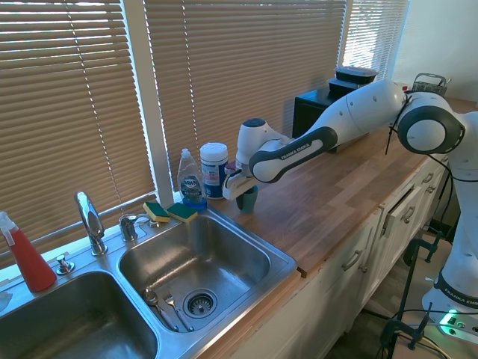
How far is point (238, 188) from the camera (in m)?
0.992
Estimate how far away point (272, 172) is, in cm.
82.2
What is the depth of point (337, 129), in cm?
74.1
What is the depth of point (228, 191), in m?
0.971
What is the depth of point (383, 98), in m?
0.681
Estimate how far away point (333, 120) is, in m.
0.741
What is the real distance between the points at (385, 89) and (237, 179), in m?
0.485
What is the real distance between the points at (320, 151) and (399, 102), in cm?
20.3
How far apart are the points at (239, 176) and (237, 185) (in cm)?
3.0
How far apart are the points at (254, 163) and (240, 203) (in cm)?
26.8
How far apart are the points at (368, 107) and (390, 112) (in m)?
0.051
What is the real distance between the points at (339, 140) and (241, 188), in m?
0.374
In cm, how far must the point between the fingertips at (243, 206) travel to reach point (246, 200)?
2.5
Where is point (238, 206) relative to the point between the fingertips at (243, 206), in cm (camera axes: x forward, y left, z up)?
-2.5, 1.7, 0.2
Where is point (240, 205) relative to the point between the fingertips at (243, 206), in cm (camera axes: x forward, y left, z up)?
-3.6, 1.1, 0.6
